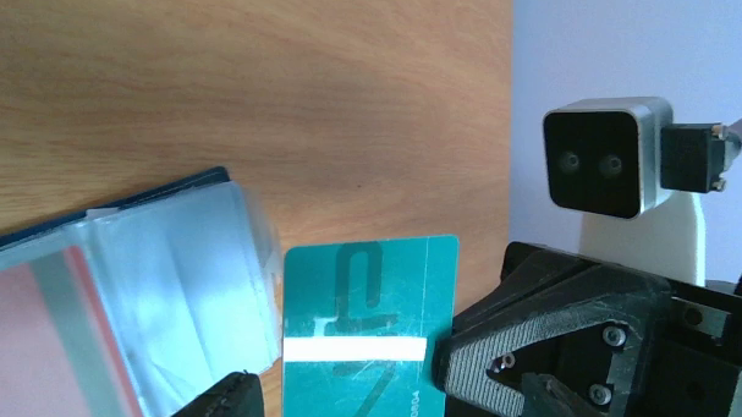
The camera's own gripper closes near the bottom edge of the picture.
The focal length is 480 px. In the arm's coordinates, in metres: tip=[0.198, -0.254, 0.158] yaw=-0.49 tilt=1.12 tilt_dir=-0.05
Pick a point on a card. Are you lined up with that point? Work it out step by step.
Card: pixel (368, 368)
Where the gripper would land if it went straight down: (30, 314)
Offset right in the picture ~ 0.027 m
Offset up in the picture ~ -0.006 m
Picture right, in the arm's axes = (cos(yaw), sin(yaw)) = (cos(-0.49), sin(-0.49)) = (0.882, -0.471)
Picture up, in the arm's axes = (-sin(yaw), cos(yaw)) = (0.471, 0.882)
Move = offset right * picture right + offset up * picture up = 0.027 * (0.882, -0.471) + (-0.006) * (0.471, 0.882) = (0.021, -0.018) m
Goal = tip + move = (0.198, -0.254) + (0.021, -0.018) = (0.219, -0.272) m
Length of the move = sqrt(0.021**2 + (-0.018)**2) = 0.028 m
Lined up (within 0.02 m)? 0.028 >= 0.02, so no
